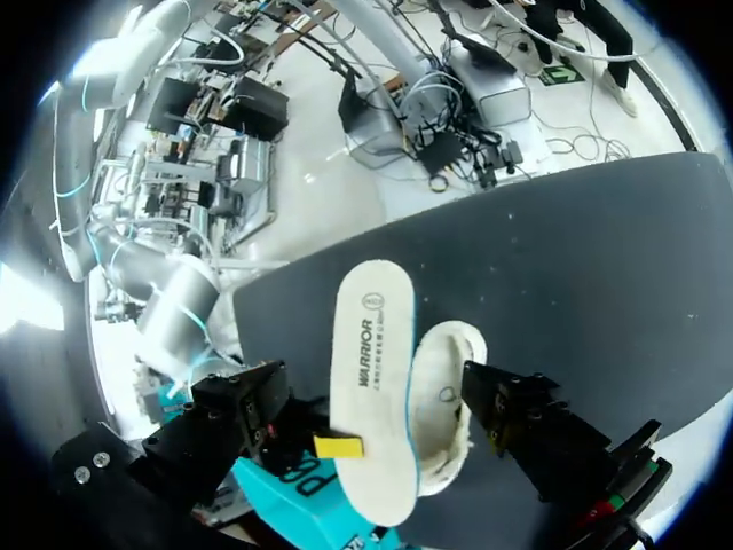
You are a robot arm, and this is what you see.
**Less than 30 inches between the lens and the point at (207, 189)?**
No.

**Less than 26 inches between the lens and the point at (285, 130)?**
No.

**Less than 31 inches between the lens and the point at (274, 214)?**
No.

**Less than 20 inches between the lens and the point at (496, 353)?**
Yes.

**Less than 9 inches between the lens and the point at (393, 397)?**
Yes.

